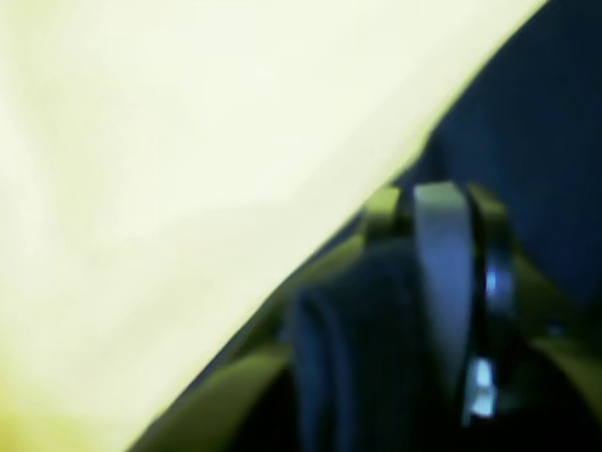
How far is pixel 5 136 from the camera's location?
18.7cm

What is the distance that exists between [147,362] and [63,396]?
2.1 cm

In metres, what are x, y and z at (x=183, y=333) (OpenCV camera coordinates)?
(-0.030, 0.029, 0.186)

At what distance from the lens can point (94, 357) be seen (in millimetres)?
181

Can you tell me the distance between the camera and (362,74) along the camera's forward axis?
0.206 m

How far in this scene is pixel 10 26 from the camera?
0.192 meters

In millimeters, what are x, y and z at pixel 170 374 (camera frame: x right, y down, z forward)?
(-34, 40, 183)

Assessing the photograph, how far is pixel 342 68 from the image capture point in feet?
0.674

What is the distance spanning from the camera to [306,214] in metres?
0.196

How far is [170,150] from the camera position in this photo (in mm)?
193

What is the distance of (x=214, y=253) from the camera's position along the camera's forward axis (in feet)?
0.624

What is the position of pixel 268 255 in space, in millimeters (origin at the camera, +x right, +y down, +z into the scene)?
(-8, 9, 192)

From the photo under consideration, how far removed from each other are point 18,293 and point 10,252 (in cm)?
1.1

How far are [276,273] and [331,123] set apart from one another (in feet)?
0.158

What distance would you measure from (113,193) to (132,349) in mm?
42

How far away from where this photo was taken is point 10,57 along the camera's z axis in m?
0.191

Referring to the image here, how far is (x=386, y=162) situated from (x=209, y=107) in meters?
0.053
